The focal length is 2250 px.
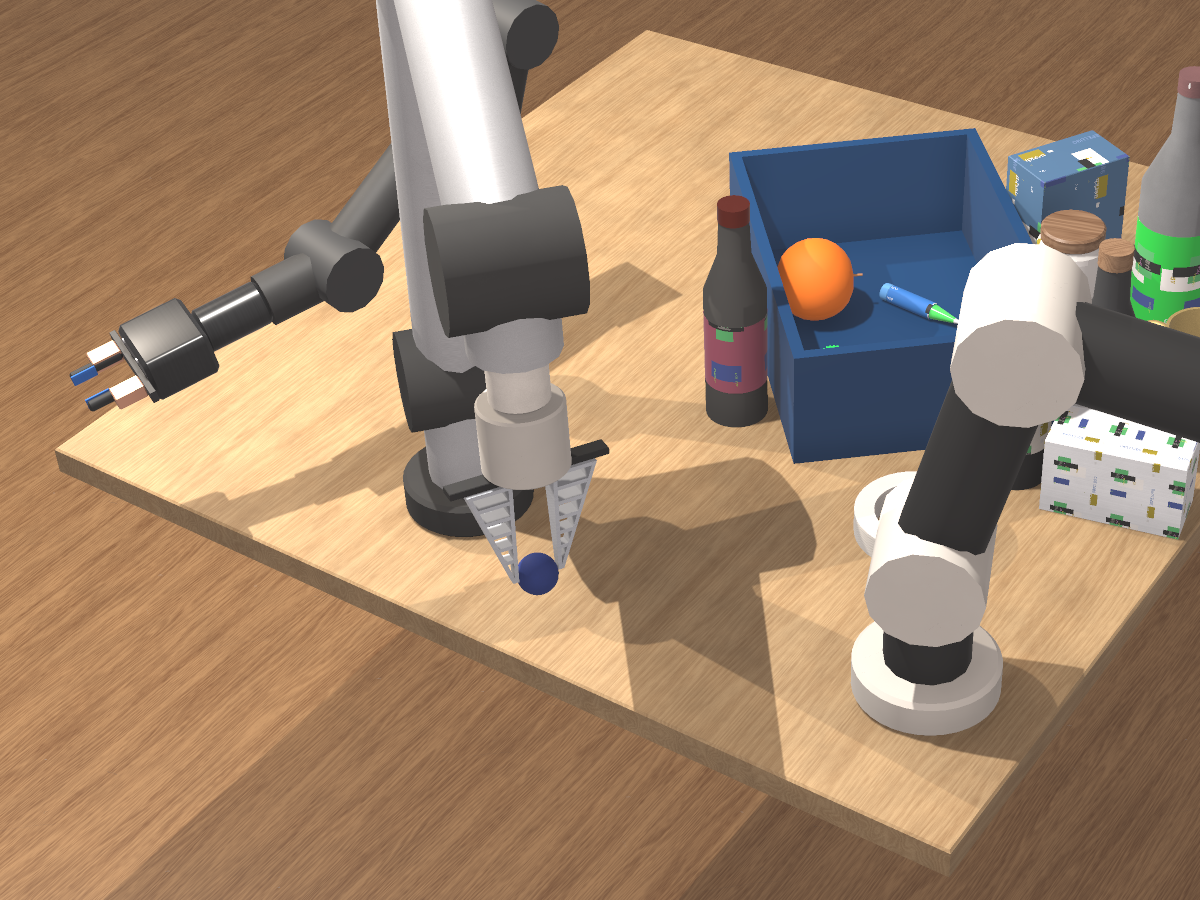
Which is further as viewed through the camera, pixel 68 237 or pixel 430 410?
pixel 68 237

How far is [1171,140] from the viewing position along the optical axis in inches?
82.24

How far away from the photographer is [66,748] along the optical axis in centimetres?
288.8

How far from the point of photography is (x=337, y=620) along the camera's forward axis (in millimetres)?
3059

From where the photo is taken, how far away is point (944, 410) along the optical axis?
168.0 centimetres

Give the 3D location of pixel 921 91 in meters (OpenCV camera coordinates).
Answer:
(0.593, -0.661, 4.157)

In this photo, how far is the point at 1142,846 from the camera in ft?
8.738

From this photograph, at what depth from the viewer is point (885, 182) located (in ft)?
7.780

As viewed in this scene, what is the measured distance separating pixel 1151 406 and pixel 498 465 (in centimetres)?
46.6

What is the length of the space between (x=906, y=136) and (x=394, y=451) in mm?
641

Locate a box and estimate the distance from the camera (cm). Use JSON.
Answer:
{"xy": [1118, 472], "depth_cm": 198.0}

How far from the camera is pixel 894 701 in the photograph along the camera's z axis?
180.5 cm

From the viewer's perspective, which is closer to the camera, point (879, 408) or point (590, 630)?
point (590, 630)

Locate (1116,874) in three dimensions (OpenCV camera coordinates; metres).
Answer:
(0.603, 0.495, 2.631)

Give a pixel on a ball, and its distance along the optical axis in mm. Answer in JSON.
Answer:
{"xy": [538, 573], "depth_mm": 1686}

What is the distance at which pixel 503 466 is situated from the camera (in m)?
1.615

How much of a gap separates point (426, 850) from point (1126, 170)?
115.9 centimetres

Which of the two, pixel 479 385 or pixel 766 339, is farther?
pixel 766 339

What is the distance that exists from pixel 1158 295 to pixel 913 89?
6.802 ft
